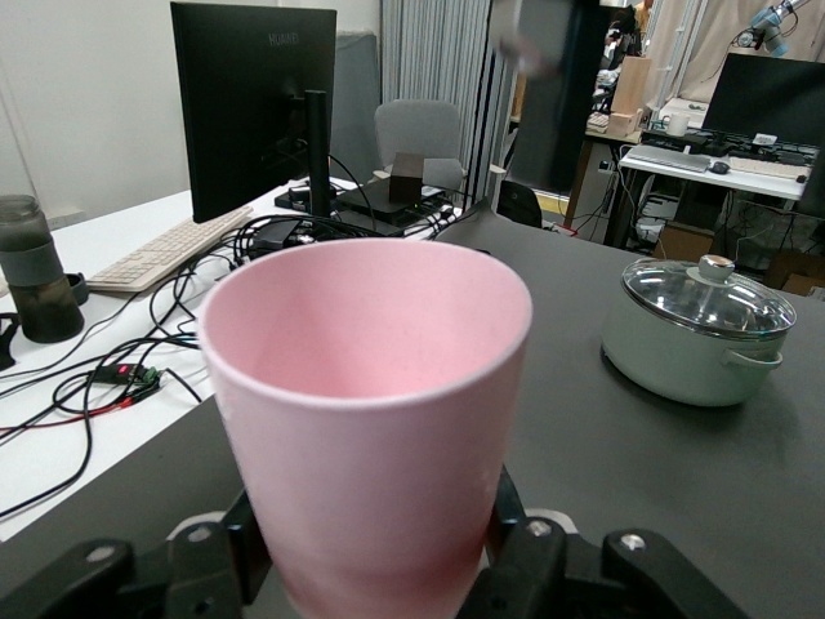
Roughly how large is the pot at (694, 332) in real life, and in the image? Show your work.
True size ≈ 21.7 cm
Edge pixels: (672, 399), (725, 258)
Apparent size = √((725 − 672)² + (399 − 258)²) = 151 px
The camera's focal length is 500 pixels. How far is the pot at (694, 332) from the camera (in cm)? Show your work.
Distance = focal length × true size ÷ apparent size = 500 × 21.7 ÷ 151 = 71.9 cm
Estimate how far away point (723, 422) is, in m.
0.706
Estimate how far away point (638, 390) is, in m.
0.755
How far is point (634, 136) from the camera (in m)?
2.337
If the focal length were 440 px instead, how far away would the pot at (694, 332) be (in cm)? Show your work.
Distance = focal length × true size ÷ apparent size = 440 × 21.7 ÷ 151 = 63.2 cm
